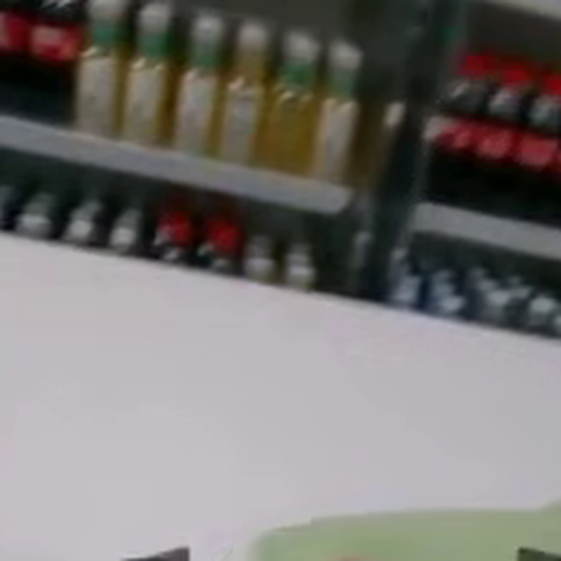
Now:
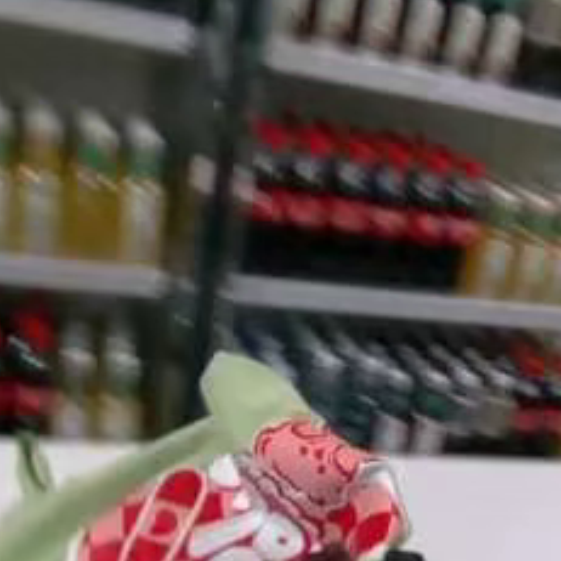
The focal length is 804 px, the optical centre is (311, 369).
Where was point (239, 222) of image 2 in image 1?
[426, 148]
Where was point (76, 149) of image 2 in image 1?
[280, 65]
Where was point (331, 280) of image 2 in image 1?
[510, 216]
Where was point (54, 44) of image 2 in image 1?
out of view
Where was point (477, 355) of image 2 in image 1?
out of view
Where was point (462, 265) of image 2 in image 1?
out of view
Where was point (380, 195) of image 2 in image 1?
out of view
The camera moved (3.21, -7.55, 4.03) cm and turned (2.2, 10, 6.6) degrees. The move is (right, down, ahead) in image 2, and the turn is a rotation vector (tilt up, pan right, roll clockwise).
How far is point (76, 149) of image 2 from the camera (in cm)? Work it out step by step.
Same point in image 1: (280, 65)
Lens distortion: small
Corrected for the turn = (280, 65) rotated by (-2.2, -10, -6.6) degrees = (105, 106)
Parallax in y = 106 − 149 = -43 px
Pixels from centre = 106 − 369 = -263 px
Depth = (focal length × move down − pixels from centre × move ahead) ÷ parallax = (804 × (-7.55) − (-263) × 4.03) ÷ (-43) = (-6070.2 − (-1059.89)) ÷ (-43) = -5010.31 ÷ (-43) = 116.5 cm
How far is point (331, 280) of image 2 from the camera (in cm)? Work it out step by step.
Same point in image 1: (510, 216)
Lens distortion: small
Corrected for the turn = (510, 216) rotated by (-2.2, -10, -6.6) degrees = (349, 238)
Parallax in y = 238 − 280 = -42 px
Pixels from centre = 238 − 369 = -131 px
Depth = (focal length × move down − pixels from centre × move ahead) ÷ parallax = (804 × (-7.55) − (-131) × 4.03) ÷ (-42) = (-6070.2 − (-527.93)) ÷ (-42) = -5542.27 ÷ (-42) = 132.0 cm
